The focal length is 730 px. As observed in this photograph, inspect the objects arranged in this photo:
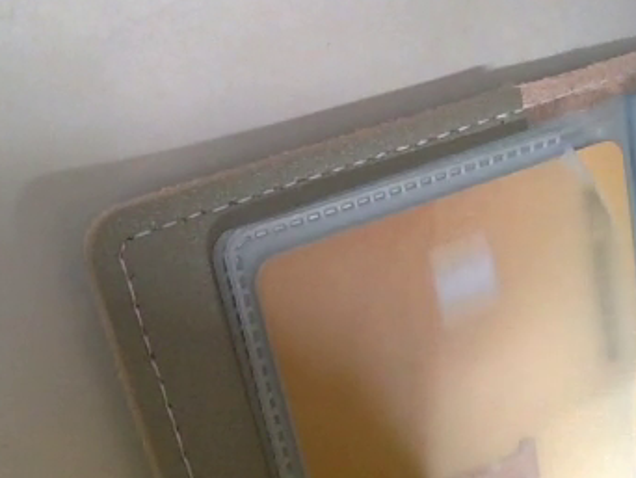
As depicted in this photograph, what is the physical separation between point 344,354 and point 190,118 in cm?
3.3

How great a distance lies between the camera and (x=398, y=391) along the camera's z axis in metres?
0.090

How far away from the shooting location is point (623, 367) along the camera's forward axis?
10.5 cm

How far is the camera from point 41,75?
0.075m

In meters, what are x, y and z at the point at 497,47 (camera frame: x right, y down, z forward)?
(0.024, -0.025, 0.099)

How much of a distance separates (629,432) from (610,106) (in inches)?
1.85

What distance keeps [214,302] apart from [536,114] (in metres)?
0.049

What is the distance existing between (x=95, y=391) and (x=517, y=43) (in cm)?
7.0

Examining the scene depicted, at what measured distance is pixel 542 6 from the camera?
0.101 m

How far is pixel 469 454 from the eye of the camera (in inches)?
3.77

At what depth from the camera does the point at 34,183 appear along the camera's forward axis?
0.250ft

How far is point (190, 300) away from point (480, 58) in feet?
0.164

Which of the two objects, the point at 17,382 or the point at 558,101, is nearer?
the point at 17,382

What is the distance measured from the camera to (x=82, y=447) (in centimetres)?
8.1

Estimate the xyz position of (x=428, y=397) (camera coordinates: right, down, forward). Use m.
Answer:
(0.014, 0.020, 0.092)

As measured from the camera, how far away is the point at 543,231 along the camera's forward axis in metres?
0.097

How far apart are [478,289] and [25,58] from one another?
0.059 metres

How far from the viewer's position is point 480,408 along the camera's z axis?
96mm

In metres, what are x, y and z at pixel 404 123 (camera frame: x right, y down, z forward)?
(0.010, -0.014, 0.090)

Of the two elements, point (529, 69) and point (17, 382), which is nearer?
point (17, 382)
